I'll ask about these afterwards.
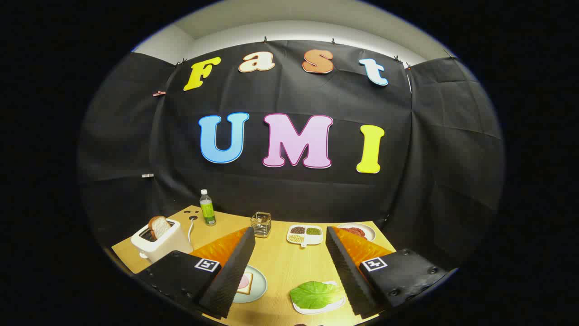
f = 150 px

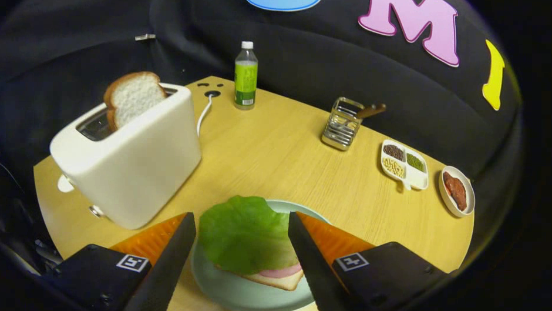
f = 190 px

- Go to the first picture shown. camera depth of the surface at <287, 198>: 0.774m
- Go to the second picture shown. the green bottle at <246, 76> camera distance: 0.449m
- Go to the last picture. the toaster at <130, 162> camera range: 0.159m
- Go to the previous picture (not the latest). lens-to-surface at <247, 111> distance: 0.718m
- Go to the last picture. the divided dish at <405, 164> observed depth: 0.401m
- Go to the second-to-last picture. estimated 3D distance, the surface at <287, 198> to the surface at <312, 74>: 0.823m
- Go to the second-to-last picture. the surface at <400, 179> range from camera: 0.765m
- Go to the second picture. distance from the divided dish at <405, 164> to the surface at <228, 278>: 0.457m
